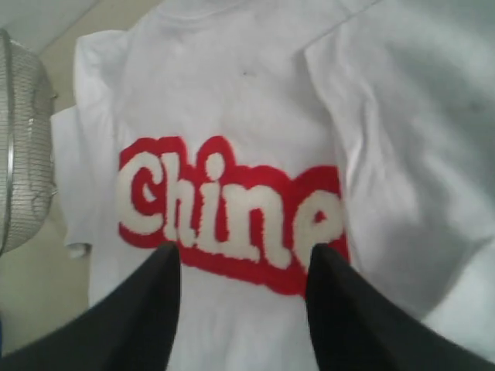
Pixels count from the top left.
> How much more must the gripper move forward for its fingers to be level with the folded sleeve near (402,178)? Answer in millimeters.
30
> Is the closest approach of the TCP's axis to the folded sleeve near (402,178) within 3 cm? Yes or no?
No
